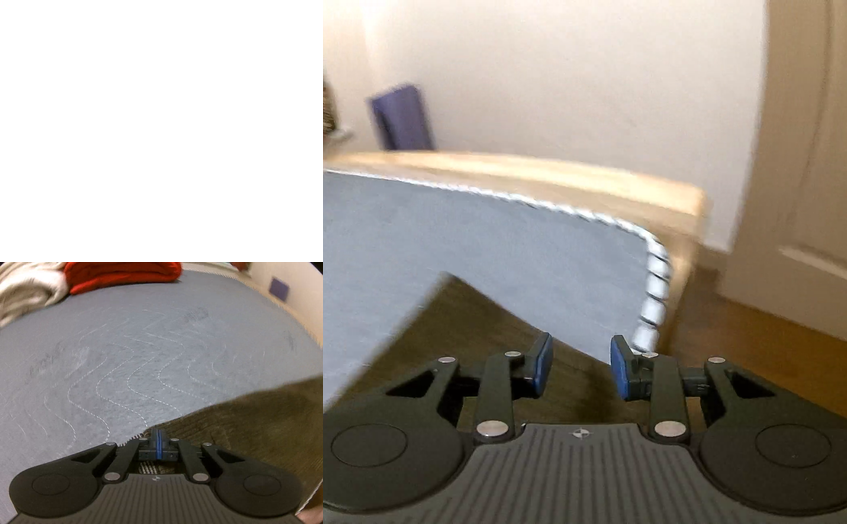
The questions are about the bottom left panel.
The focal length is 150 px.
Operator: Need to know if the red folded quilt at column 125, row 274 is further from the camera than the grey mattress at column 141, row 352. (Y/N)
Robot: Y
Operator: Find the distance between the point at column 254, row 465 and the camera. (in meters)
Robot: 0.063 m
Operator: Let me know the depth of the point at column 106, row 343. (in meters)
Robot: 0.264 m
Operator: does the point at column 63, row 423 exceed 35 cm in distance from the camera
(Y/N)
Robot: N
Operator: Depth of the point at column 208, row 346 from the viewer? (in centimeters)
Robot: 27.5 cm
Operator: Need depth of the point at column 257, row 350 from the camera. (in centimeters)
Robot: 29.1 cm
